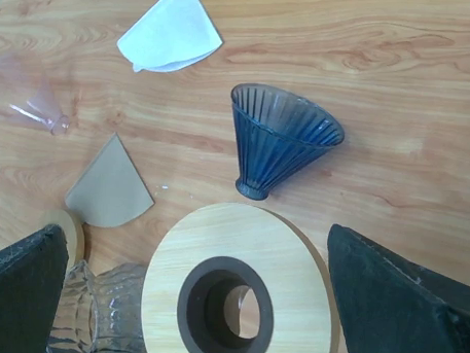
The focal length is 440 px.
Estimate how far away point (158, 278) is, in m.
0.266
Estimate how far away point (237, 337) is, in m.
0.250
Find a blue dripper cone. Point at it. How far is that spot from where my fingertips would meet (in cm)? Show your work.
Where the fingertips would meet: pixel (179, 238), depth ≈ 14.9 cm
Blue dripper cone: pixel (287, 131), depth ≈ 34.4 cm
Forward = object depth − fingertip depth = 34.4 − 14.9 = 19.5 cm
Right of the fingertips ≈ 7.6 cm
Down from the fingertips ≈ -6.0 cm
Distance = √(forward² + right² + down²) = √(19.5² + 7.6² + (-6.0)²) = 21.8 cm
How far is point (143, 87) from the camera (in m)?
0.521
